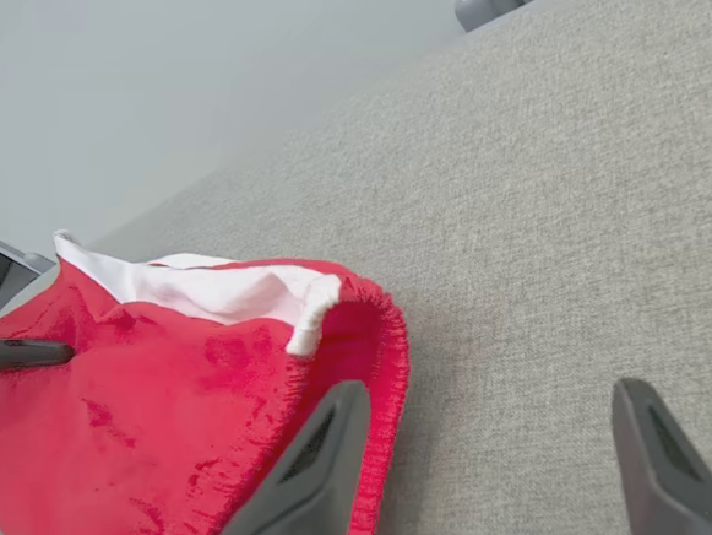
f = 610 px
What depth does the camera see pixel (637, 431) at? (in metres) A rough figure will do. 0.08 m.
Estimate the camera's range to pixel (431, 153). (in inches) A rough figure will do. 11 in.
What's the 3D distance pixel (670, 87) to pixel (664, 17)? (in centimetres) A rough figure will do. 5 cm.
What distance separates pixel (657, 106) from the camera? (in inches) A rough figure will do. 8 in.
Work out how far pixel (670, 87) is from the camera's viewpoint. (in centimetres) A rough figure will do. 20 cm.
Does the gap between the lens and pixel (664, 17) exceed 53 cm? Nope.
